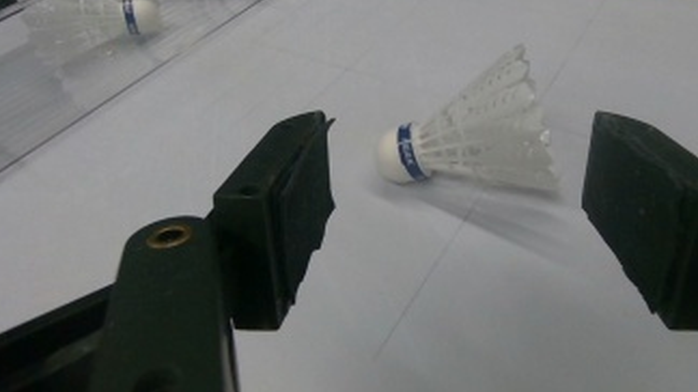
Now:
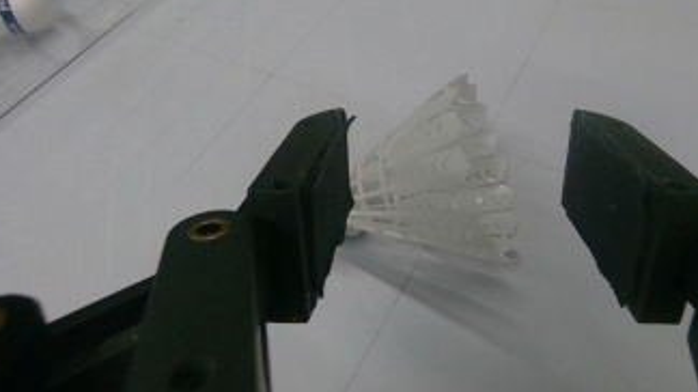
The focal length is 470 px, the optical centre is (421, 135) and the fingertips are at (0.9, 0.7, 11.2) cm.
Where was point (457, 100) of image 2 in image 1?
[515, 62]
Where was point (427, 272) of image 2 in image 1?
[487, 208]
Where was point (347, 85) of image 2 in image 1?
[413, 77]
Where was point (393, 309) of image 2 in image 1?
[457, 233]
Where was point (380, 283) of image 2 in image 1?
[445, 214]
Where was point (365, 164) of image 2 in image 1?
[434, 120]
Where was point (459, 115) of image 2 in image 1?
[516, 78]
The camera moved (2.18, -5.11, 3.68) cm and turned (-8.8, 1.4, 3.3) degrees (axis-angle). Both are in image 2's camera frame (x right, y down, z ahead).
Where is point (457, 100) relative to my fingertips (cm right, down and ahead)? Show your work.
Match in image 1: (515, 62)
Lens distortion: small
Without the rotation = (515, 62) rotated by (8.8, -1.4, -3.3) degrees = (500, -19)
Parallax in y = -19 - 100 = -119 px
Pixels from centre = -19 - 135 = -154 px
Depth = (focal length * move down - pixels from centre * move ahead) / parallax = (470 * (-5.11) - (-154) * 3.68) / (-119) = (-2401.7 - (-566.72)) / (-119) = -1834.98 / (-119) = 15.4 cm
Right of the camera = (x - centre x) * depth / focal length = (457 - 421) * 15.4 / 470 = 1.2 cm
Down from the camera = (y - centre y) * depth / focal length = (100 - 135) * 15.4 / 470 = -1.1 cm
From the fingertips = (right, down, depth) - fingertips = (1.2, -1.1, 15.4) - (0.9, 0.7, 11.2) = (0.3, -1.8, 4.2) cm
Would the fingertips close on that exact spot? no
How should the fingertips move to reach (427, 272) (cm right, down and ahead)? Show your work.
Match in image 1: (487, 208)
Lens distortion: small
Without the rotation = (487, 208) rotated by (8.8, -1.4, -3.3) degrees = (477, 132)
Parallax in y = 132 - 272 = -140 px
Pixels from centre = 132 - 135 = -3 px
Depth = (focal length * move down - pixels from centre * move ahead) / parallax = (470 * (-5.11) - (-3) * 3.68) / (-140) = (-2401.7 - (-11.04)) / (-140) = -2390.66 / (-140) = 17.1 cm
Right of the camera = (x - centre x) * depth / focal length = (427 - 421) * 17.1 / 470 = 0.2 cm
Down from the camera = (y - centre y) * depth / focal length = (272 - 135) * 17.1 / 470 = 5.0 cm
From the fingertips = (right, down, depth) - fingertips = (0.2, 5.0, 17.1) - (0.9, 0.7, 11.2) = (-0.7, 4.3, 5.9) cm
Would the fingertips close on that exact spot? no
